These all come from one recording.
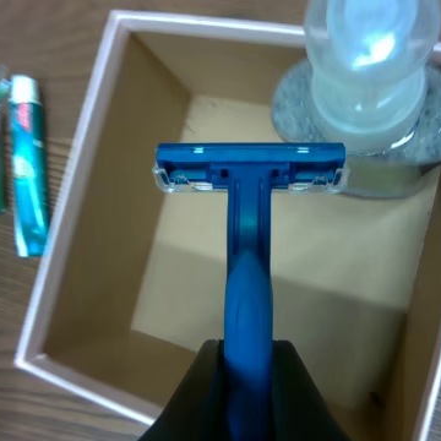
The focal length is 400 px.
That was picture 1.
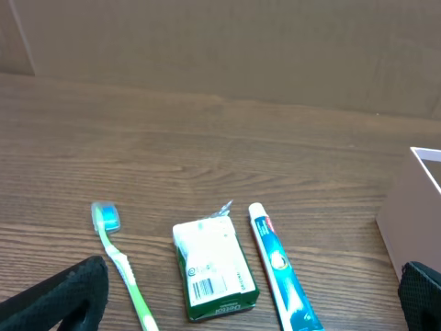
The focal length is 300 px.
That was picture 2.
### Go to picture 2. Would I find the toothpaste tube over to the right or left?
right

